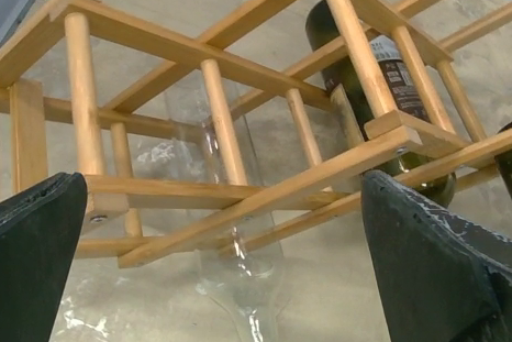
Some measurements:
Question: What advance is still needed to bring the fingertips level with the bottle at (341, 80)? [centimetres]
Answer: Roughly 21.1 cm

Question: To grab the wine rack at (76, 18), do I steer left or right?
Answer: Left

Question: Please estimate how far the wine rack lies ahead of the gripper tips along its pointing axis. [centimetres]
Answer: Roughly 12.2 cm

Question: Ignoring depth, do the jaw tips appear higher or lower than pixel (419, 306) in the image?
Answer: Higher

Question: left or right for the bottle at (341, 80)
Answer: Right

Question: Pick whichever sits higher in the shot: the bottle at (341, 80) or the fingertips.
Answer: The bottle at (341, 80)

